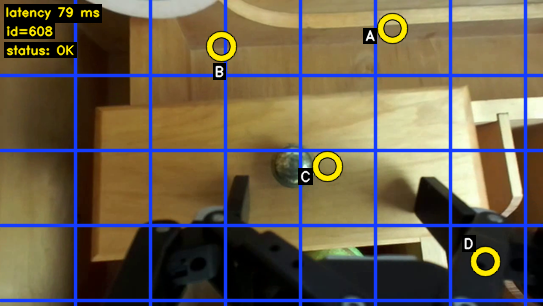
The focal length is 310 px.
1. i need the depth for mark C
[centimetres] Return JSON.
{"value_cm": 17.1}
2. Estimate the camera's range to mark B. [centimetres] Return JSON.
{"value_cm": 39.2}
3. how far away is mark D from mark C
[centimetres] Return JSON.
{"value_cm": 9.3}
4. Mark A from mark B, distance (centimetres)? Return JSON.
{"value_cm": 20.9}
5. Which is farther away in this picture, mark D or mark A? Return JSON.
{"value": "mark A"}
